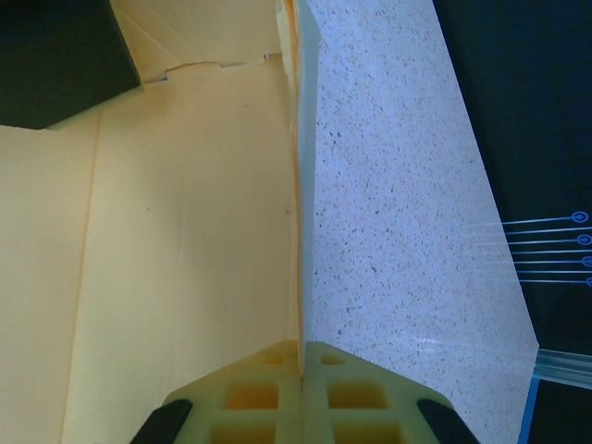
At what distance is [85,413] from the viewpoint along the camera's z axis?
136 mm

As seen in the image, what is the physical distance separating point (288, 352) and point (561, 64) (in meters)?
0.470

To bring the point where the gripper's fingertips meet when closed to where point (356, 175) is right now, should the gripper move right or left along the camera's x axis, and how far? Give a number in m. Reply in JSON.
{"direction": "right", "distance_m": 0.045}

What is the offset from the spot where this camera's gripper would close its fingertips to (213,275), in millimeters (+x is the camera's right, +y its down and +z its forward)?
(-36, -14, 57)

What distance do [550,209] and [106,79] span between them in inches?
21.72

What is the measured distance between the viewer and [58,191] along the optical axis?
0.137 meters

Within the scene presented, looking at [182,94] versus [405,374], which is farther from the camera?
[405,374]

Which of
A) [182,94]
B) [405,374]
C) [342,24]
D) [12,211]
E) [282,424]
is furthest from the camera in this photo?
[405,374]

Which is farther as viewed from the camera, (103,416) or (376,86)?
(376,86)

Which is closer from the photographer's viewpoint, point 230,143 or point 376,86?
point 230,143

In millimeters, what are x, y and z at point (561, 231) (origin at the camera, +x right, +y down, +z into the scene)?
(362, 8, 492)

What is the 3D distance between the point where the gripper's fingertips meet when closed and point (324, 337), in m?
0.158

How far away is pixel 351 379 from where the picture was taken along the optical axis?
0.233 ft

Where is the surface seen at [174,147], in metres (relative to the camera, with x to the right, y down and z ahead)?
(-0.052, -0.033, 0.154)

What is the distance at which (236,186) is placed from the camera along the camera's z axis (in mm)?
156

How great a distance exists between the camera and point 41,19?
76 mm

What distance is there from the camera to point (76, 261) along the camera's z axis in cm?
14.0

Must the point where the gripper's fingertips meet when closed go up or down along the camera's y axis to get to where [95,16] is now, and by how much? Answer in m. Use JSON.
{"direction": "up", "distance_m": 0.080}

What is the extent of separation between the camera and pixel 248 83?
160 millimetres

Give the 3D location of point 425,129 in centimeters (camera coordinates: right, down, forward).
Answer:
(13.0, -9.8, 36.9)

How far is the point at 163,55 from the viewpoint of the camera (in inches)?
6.04

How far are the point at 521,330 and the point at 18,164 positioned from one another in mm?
624

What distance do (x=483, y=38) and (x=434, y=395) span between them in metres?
0.473

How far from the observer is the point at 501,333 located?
1.577ft

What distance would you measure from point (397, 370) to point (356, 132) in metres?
0.199

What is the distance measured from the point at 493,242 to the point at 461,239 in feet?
0.350

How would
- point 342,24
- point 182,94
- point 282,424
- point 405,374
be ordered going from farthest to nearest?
1. point 405,374
2. point 342,24
3. point 182,94
4. point 282,424
